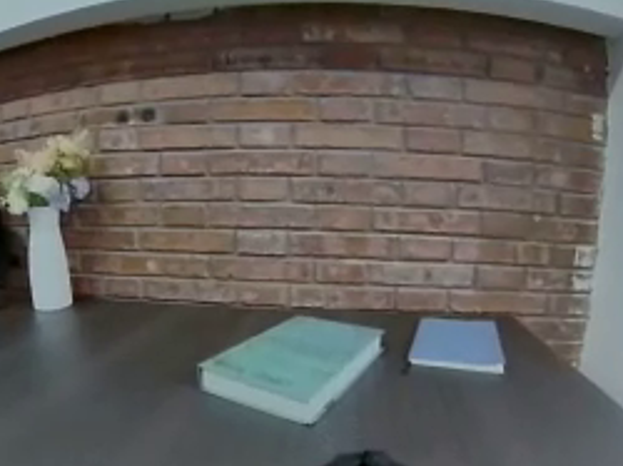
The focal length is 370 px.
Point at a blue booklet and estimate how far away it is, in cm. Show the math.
Pixel: (449, 345)
Endpoints: (415, 343), (499, 346)
Size in the image = √((499 - 415)² + (346 - 343)²) = 84 px
Actual size ≈ 14.5 cm
Depth = focal length · actual size / size in the image = 370 · 14.5 / 84 = 63.9 cm
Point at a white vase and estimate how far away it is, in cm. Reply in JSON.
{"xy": [46, 252], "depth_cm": 70.8}
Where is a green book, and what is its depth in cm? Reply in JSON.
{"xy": [290, 372], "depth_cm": 45.7}
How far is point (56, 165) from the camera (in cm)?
66.1
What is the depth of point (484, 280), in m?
0.821
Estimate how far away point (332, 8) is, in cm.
71.2
